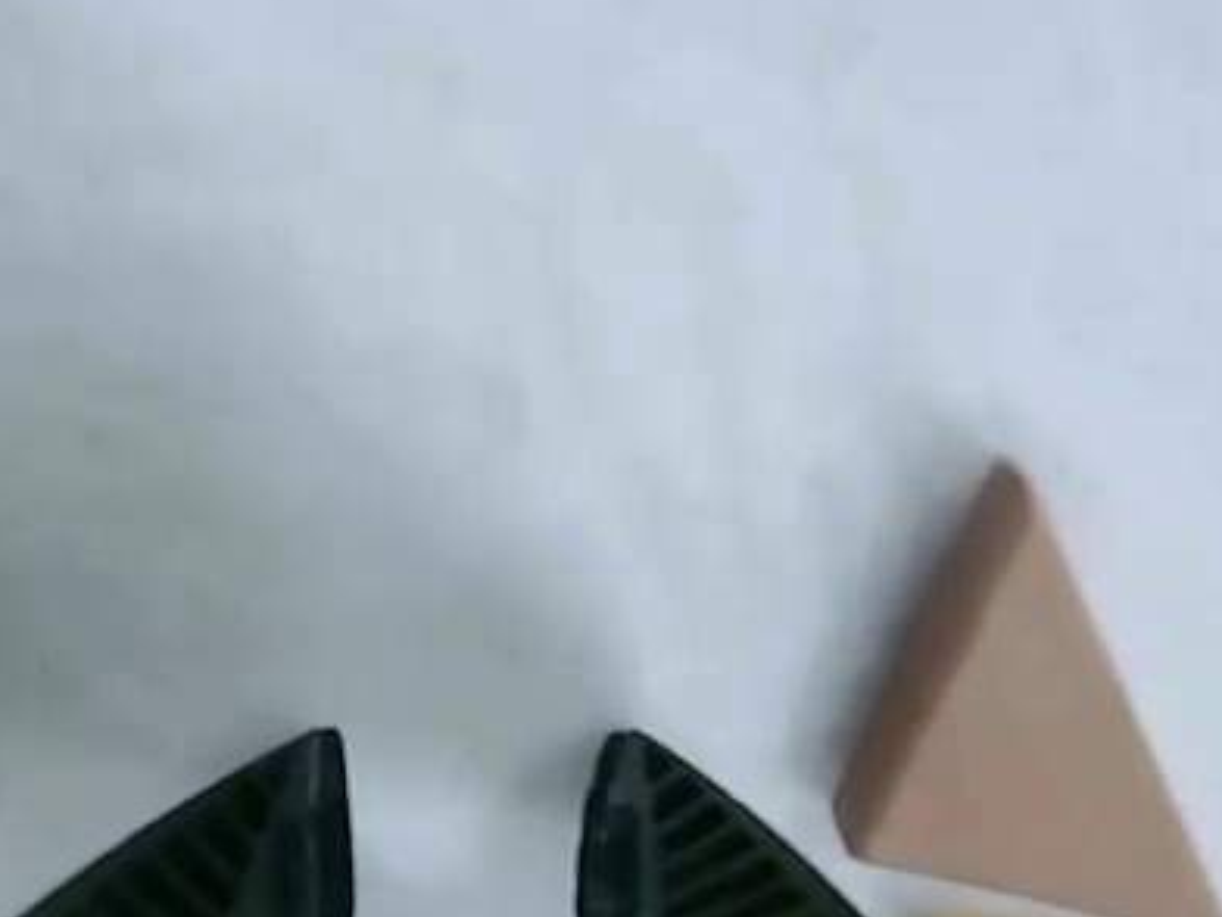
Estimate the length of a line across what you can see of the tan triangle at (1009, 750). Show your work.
Physical size ≈ 2.5 cm
Opposite edges: (836, 827), (1127, 698)
Size in the image = sqrt((1127 - 836)^2 + (827 - 698)^2) = 318 px
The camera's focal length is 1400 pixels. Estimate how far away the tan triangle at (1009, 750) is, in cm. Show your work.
Depth = focal length * physical size / size in the image = 1400 * 2.5 / 318 = 11.0 cm
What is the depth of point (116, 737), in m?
0.124
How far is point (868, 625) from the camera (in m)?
0.114
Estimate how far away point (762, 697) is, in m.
0.118
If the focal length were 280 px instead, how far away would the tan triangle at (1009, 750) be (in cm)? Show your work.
Depth = focal length * physical size / size in the image = 280 * 2.5 / 318 = 2.2 cm
